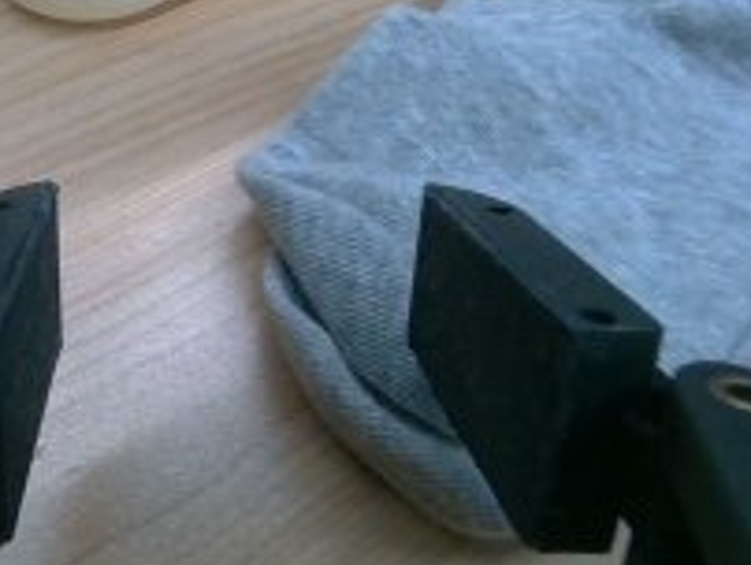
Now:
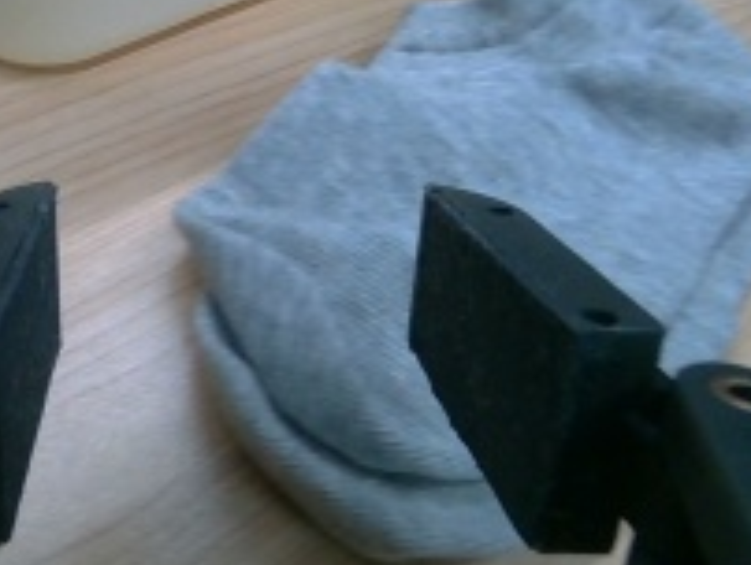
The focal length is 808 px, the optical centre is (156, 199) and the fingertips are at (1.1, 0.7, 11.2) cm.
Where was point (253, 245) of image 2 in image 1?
[325, 202]
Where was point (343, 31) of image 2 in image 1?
out of view
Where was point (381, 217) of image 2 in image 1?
[459, 171]
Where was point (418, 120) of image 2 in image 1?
[497, 67]
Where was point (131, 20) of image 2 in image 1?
out of view
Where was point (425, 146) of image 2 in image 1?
[506, 94]
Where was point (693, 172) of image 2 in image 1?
out of view
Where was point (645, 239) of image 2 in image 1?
out of view
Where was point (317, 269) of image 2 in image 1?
[397, 225]
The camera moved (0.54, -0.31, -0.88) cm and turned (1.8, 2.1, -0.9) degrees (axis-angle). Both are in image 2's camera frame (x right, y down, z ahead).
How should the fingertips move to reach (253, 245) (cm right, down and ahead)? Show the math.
Same point in image 1: (325, 202)
Lens distortion: small
Without the rotation = (325, 202) rotated by (-1.8, -2.1, 0.9) degrees = (294, 230)
Shift in x = 294 - 253 = 41 px
Pixels from centre = 294 - 156 = 138 px
Depth = (focal length * move right - pixels from centre * move ahead) / shift = (808 * 0.54 - 138 * (-0.88)) / 41 = (436.32 - (-121.44)) / 41 = 557.76 / 41 = 13.6 cm
Right of the camera = (x - centre x) * depth / focal length = (253 - 156) * 13.6 / 808 = 1.6 cm
Down from the camera = (y - centre y) * depth / focal length = (245 - 199) * 13.6 / 808 = 0.8 cm
From the fingertips = (right, down, depth) - fingertips = (1.6, 0.8, 13.6) - (1.1, 0.7, 11.2) = (0.5, 0.1, 2.4) cm
Between the fingers? no
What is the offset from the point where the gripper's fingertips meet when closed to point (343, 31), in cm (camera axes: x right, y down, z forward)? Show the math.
Same point in image 1: out of view, so can't triangulate
Depth by eye ≈ 20.3 cm
Right of the camera = (x - centre x) * depth / focal length = (343 - 156) * 20.3 / 808 = 4.7 cm
Down from the camera = (y - centre y) * depth / focal length = (31 - 199) * 20.3 / 808 = -4.2 cm
From the fingertips = (right, down, depth) - fingertips = (4.7, -4.2, 20.3) - (1.1, 0.7, 11.2) = (3.6, -4.9, 9.1) cm
Between the fingers? no
